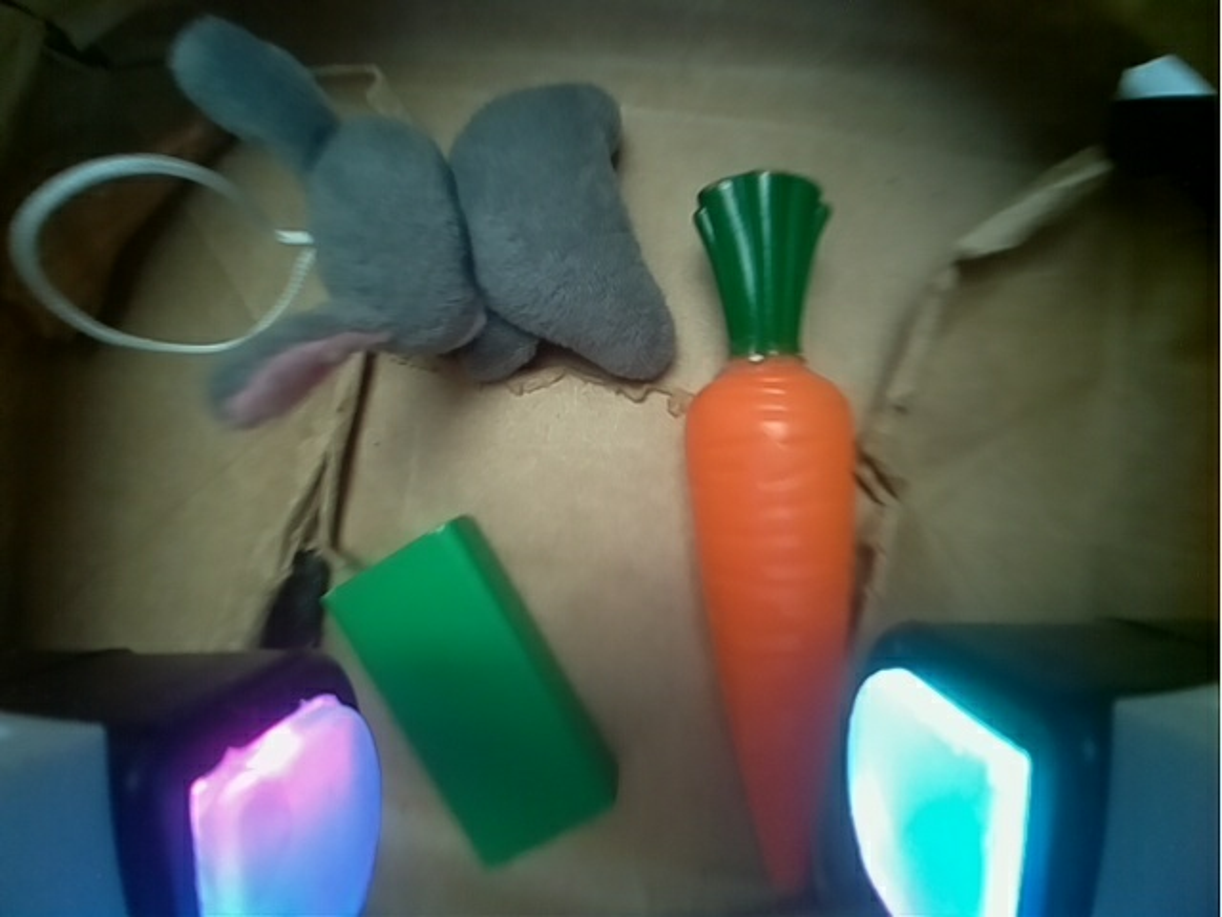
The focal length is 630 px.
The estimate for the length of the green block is 2.4 inches.
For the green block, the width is 1.2 inches.
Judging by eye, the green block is 4.5 inches from the camera.
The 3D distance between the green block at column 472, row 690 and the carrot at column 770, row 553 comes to 2.3 inches.
